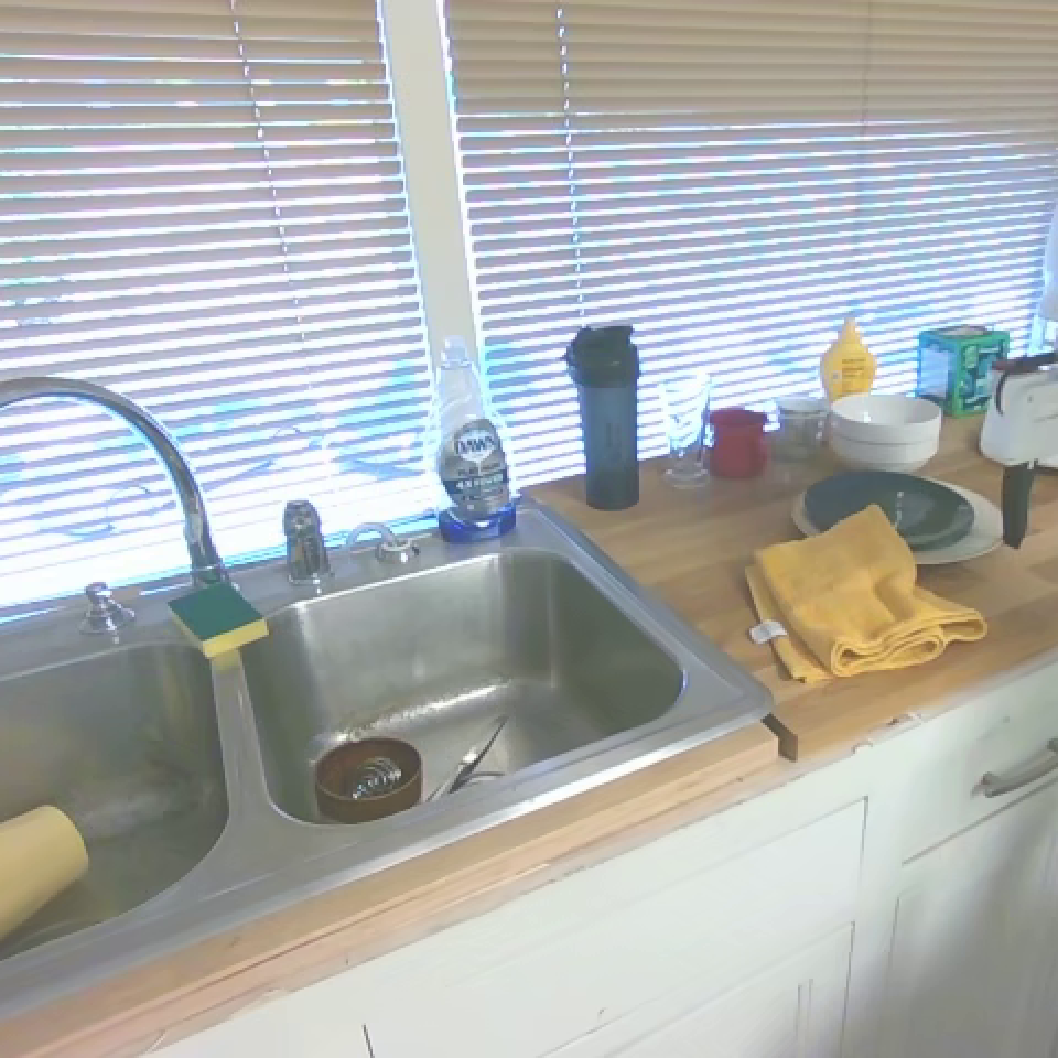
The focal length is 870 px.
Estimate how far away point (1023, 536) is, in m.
0.865
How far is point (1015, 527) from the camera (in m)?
0.866
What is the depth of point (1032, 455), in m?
0.814
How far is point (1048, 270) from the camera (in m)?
0.779
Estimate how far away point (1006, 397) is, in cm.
78.5
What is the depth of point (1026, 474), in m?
0.830
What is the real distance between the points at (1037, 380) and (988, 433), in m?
0.062
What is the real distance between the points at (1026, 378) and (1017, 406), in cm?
3.2
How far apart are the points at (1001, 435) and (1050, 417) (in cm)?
5.5
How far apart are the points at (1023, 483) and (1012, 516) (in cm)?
4.3
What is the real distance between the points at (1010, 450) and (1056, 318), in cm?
12.3
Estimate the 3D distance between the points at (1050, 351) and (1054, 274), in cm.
6.8
